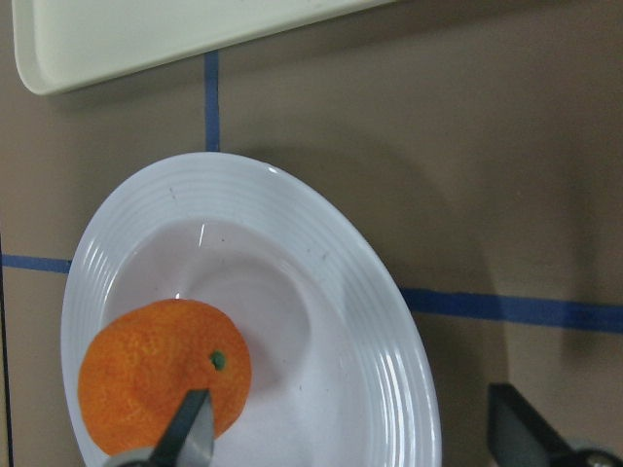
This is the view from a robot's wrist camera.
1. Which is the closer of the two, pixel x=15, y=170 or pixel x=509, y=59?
pixel x=509, y=59
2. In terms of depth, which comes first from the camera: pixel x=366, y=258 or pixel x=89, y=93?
pixel x=366, y=258
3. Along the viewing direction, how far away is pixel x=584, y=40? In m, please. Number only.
0.152
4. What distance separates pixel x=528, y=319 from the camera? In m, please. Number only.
0.165
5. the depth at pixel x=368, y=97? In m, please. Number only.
0.193
